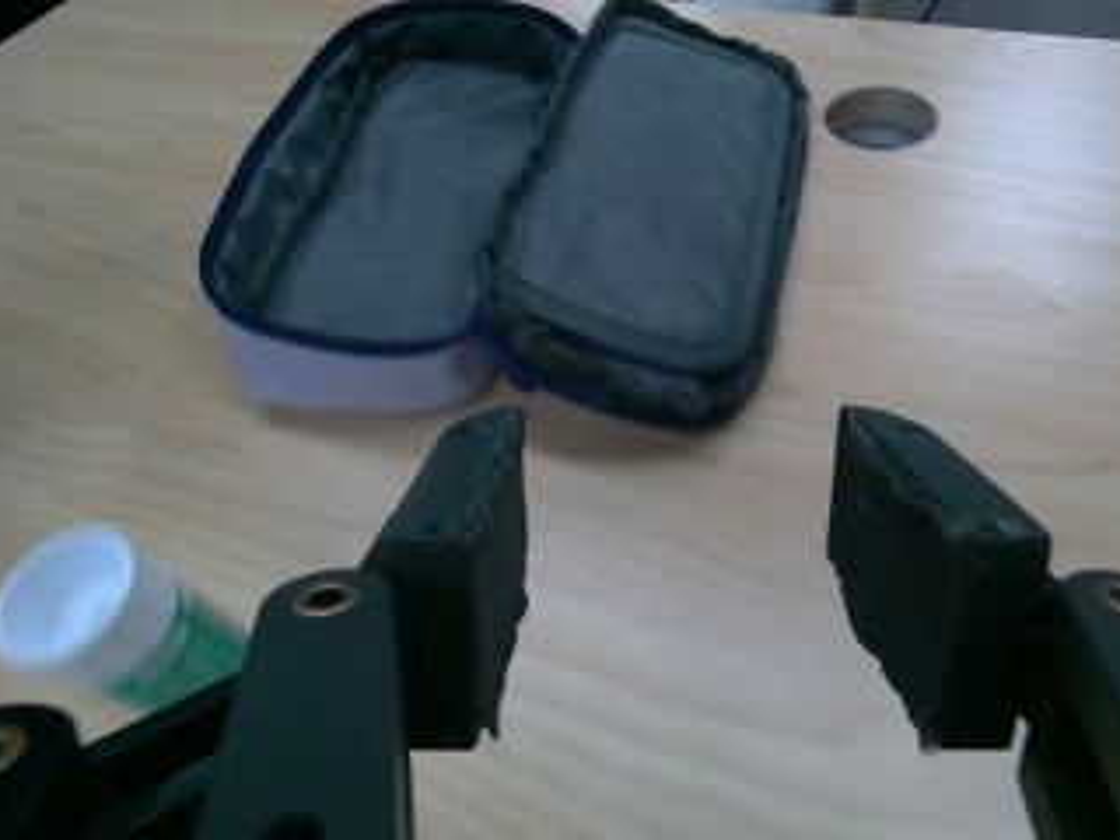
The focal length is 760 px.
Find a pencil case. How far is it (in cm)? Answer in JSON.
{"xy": [512, 194], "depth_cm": 26.8}
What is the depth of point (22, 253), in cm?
35.8
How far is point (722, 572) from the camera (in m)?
0.224
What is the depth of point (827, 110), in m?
0.357
